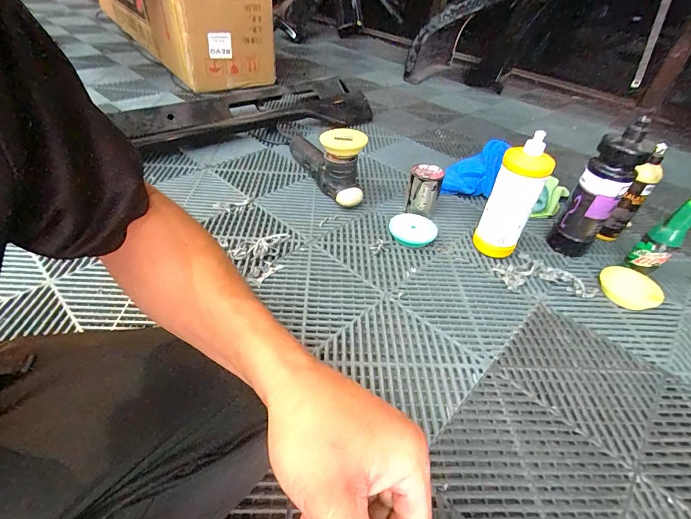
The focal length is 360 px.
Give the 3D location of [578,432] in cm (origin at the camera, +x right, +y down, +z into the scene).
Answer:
(30.6, 22.7, 47.8)

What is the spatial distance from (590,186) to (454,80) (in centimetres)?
127.0

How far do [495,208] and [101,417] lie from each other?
673 mm

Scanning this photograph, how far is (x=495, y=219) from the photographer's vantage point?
70.9cm

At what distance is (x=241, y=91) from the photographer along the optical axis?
4.380 feet

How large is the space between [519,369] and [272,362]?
45.8cm

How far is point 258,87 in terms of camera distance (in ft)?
4.575

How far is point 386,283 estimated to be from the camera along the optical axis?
67.5cm

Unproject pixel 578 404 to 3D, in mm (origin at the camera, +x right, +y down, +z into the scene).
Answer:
(327, 203, 509)

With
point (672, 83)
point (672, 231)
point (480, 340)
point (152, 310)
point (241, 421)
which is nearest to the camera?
point (152, 310)

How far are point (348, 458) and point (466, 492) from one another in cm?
31.7

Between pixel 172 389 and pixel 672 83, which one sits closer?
pixel 172 389

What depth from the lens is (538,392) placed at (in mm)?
520

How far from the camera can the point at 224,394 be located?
34.8 centimetres

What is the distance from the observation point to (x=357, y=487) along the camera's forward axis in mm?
181

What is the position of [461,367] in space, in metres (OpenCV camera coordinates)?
(0.172, 0.160, 0.540)

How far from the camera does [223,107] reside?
1149 mm

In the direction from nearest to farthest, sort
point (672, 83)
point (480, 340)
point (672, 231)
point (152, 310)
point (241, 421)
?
point (152, 310) < point (241, 421) < point (480, 340) < point (672, 231) < point (672, 83)

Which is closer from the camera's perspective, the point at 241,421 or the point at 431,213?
the point at 241,421

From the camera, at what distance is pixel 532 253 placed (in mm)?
773

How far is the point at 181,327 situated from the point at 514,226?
61.2 cm

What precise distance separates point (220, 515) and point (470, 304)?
1.559ft

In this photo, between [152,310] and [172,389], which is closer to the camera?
[152,310]
